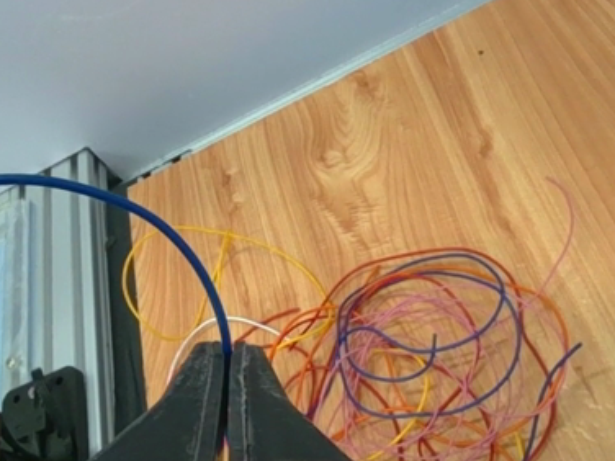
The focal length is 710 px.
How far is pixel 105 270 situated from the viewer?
0.550 metres

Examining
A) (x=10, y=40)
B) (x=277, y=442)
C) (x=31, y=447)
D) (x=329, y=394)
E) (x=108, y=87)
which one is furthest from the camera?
(x=108, y=87)

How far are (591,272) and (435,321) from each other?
0.083 meters

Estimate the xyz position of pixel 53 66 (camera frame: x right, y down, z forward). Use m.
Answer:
(-0.199, -0.129, 0.539)

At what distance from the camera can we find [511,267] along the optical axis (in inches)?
15.90

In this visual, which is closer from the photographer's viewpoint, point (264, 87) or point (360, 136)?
point (360, 136)

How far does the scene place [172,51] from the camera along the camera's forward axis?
0.556 meters

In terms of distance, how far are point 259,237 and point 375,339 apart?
4.67 inches

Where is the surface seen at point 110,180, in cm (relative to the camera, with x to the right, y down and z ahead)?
(-18.3, -4.6, 63.8)

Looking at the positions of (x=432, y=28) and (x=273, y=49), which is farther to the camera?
(x=273, y=49)

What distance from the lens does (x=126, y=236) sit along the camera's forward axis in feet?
1.838

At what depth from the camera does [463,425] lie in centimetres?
36.8

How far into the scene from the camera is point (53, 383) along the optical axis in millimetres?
482

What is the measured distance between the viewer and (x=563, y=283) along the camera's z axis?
38.7cm

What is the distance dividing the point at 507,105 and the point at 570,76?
38mm

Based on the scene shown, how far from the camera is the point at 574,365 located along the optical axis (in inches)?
14.35

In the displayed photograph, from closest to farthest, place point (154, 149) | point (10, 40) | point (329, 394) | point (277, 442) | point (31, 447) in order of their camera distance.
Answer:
point (277, 442) < point (329, 394) < point (31, 447) < point (10, 40) < point (154, 149)

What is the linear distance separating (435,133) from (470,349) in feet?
0.494

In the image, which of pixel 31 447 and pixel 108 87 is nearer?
pixel 31 447

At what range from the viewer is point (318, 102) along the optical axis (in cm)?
52.8

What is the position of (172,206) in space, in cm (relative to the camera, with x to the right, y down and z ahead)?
(-10.5, -1.8, 53.6)

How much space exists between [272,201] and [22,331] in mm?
225

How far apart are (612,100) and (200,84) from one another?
0.310 metres
